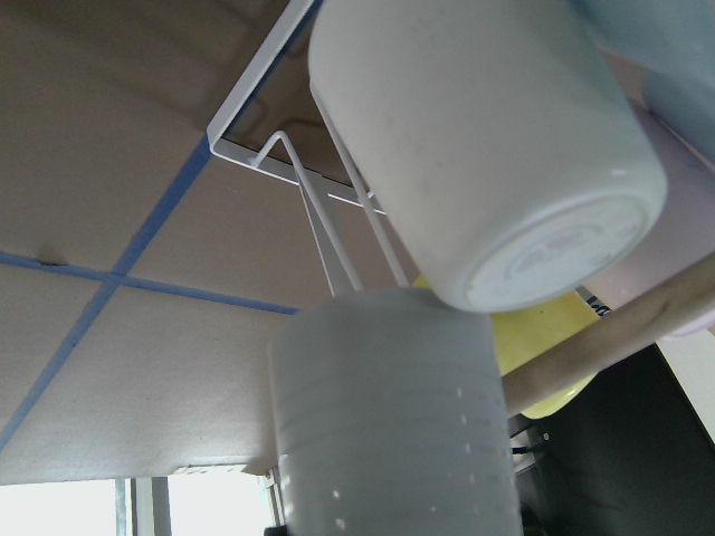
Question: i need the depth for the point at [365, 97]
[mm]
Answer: 130 millimeters.

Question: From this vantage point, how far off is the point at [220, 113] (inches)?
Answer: 9.9 inches.

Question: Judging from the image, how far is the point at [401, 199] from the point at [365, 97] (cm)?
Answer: 2.8 centimeters.

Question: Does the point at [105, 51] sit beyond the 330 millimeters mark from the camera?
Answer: Nope.

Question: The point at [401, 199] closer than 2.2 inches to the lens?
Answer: Nope.

